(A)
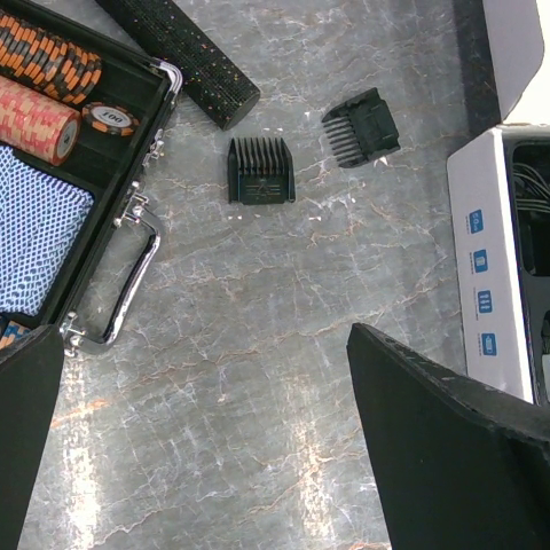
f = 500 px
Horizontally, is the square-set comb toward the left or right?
right
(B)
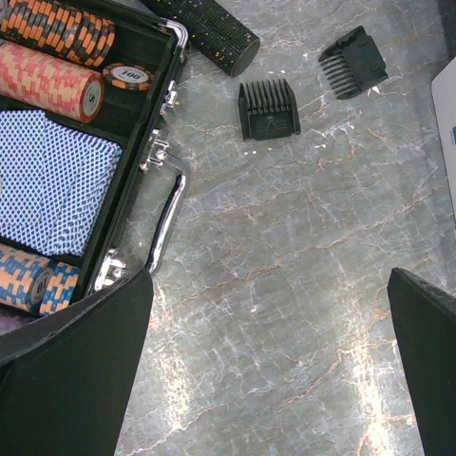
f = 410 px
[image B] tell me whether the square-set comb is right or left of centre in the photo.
right
